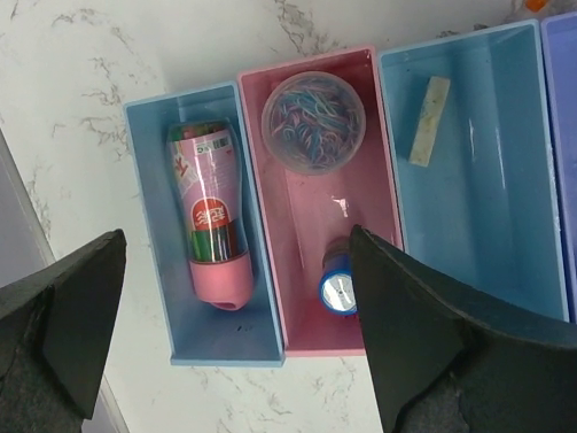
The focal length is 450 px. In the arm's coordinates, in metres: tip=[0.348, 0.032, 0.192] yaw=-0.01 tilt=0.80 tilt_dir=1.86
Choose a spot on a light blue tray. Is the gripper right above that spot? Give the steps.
Light blue tray: pixel (209, 335)
Spot straight below the gripper: (311, 180)
Gap right in the picture ≈ -0.062 m
Gap up in the picture ≈ -0.104 m
Picture right, in the arm's axes = (cos(yaw), sin(yaw)) = (cos(-0.01), sin(-0.01)) = (1.000, -0.010)
Picture up, in the arm's axes = (-sin(yaw), cos(yaw)) = (0.010, 1.000)
Move = gap right * picture right + gap up * picture up = -0.062 * (1.000, -0.010) + (-0.104) * (0.010, 1.000) = (-0.063, -0.103) m
Target = tip + move = (0.348, 0.032) + (-0.063, -0.103) = (0.285, -0.071) m
Length of the move = sqrt((-0.063)^2 + (-0.103)^2) = 0.121 m
Lined up (within 0.02 m)? 0.121 >= 0.02, so no
